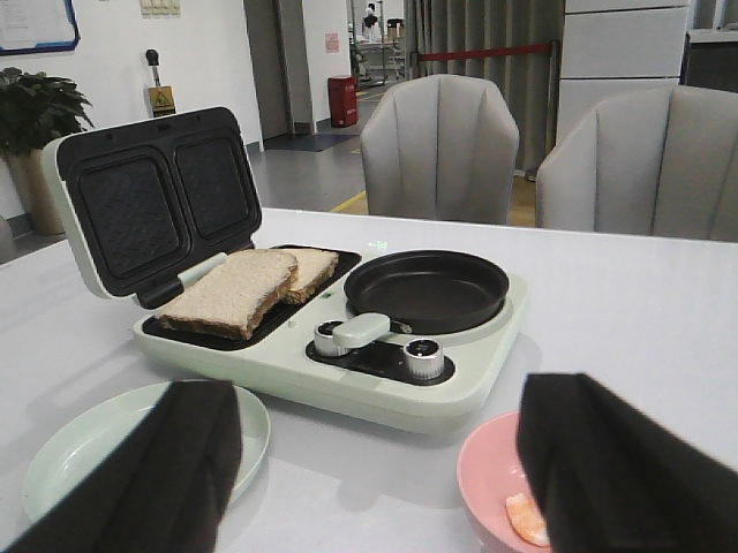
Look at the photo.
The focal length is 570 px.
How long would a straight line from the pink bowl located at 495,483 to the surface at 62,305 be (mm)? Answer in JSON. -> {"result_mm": 624}
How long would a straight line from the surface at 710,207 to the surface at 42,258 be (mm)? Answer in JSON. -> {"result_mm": 1265}
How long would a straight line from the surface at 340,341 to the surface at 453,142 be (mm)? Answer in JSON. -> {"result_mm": 1482}
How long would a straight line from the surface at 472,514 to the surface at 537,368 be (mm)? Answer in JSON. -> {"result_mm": 266}
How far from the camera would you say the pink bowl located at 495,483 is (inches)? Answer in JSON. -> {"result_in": 15.2}
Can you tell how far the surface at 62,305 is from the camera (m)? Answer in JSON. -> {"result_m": 0.761}
